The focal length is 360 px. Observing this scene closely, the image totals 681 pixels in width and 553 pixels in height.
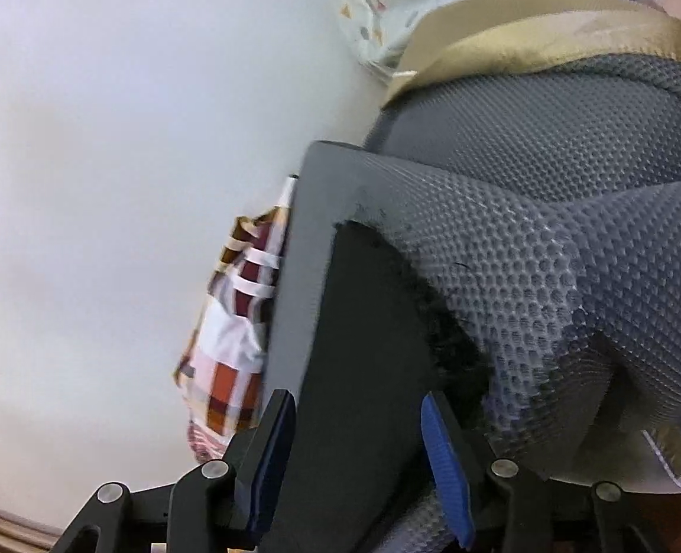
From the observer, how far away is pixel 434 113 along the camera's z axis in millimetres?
332

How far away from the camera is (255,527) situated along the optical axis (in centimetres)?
5.9

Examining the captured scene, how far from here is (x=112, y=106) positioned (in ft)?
1.972

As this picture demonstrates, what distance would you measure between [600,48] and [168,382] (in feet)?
3.369

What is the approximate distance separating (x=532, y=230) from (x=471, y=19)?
0.284 m

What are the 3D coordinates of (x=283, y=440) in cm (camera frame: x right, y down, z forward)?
(-1.6, 4.4, 9.0)

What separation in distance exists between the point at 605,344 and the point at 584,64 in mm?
196

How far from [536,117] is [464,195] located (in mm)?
108

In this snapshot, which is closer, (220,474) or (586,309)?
(220,474)

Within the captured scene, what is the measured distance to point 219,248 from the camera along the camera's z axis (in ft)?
2.525

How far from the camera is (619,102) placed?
0.156 meters

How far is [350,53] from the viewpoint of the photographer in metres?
0.674

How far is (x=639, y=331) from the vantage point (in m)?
0.100

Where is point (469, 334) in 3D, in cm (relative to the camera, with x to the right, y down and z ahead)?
(5.5, 2.4, 14.7)

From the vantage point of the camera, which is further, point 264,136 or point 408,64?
point 264,136

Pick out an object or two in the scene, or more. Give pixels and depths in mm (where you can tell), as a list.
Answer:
- pants [357,377]
- gold-trimmed cover [564,41]: 180 mm

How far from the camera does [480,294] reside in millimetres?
145

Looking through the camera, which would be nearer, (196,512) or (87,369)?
(196,512)
